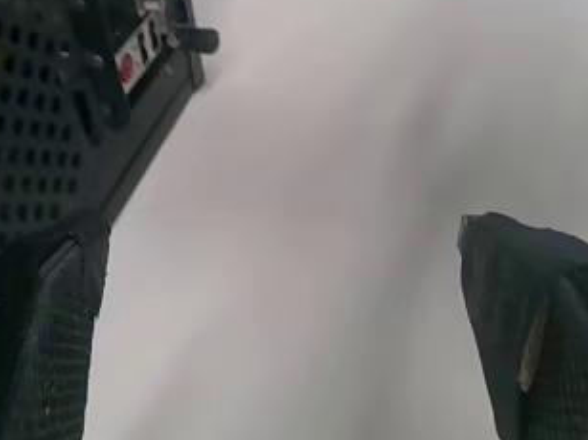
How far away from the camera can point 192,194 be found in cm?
25.7

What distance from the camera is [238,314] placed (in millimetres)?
218

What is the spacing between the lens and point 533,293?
0.081m

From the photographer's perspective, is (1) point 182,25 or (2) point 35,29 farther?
(1) point 182,25

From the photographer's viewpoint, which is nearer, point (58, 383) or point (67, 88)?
point (58, 383)

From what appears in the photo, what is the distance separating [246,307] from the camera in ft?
0.721

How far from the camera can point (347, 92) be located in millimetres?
286

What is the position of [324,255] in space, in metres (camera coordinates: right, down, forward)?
(0.009, 0.011, 0.231)

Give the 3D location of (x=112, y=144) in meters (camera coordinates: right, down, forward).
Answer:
(-0.059, -0.025, 0.243)

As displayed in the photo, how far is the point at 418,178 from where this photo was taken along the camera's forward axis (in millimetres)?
251

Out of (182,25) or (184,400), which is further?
(182,25)

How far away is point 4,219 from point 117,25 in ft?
0.256

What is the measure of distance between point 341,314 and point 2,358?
0.154 metres

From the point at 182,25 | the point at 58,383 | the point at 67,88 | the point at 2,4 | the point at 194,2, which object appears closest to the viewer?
the point at 58,383

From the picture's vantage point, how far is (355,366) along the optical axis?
203 millimetres

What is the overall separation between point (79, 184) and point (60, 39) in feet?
0.150

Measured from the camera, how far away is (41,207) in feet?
0.686

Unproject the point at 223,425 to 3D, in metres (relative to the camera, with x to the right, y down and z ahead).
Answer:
(-0.018, 0.052, 0.194)

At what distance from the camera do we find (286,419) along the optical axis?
194mm

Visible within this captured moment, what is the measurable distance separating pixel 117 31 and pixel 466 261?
0.169 meters

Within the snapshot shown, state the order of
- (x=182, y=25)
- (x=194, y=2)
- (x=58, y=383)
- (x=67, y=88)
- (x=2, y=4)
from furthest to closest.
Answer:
(x=194, y=2)
(x=182, y=25)
(x=67, y=88)
(x=2, y=4)
(x=58, y=383)

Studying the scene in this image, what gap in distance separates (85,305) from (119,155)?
0.164 m

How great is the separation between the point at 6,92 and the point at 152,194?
0.080 m
